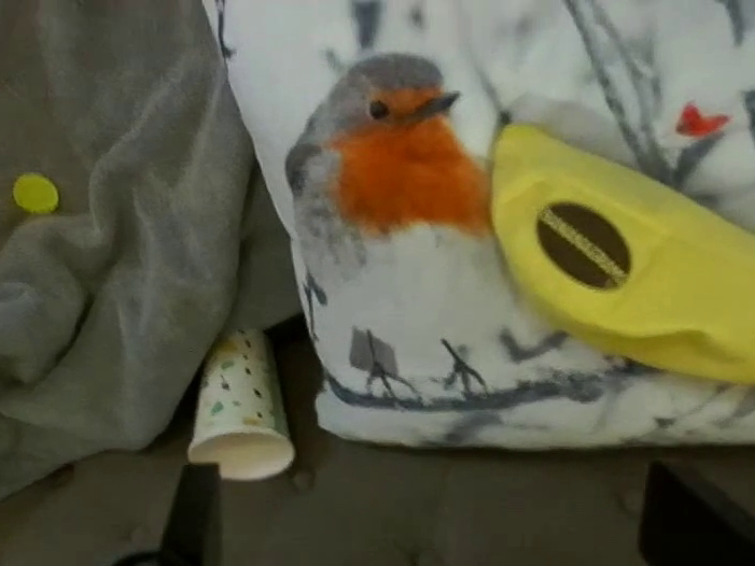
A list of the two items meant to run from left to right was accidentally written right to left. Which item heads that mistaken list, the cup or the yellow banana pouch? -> the yellow banana pouch
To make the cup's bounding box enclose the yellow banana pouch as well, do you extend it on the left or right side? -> right
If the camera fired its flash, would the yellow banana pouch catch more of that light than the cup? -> yes
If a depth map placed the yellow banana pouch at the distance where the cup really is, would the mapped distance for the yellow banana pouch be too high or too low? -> too high
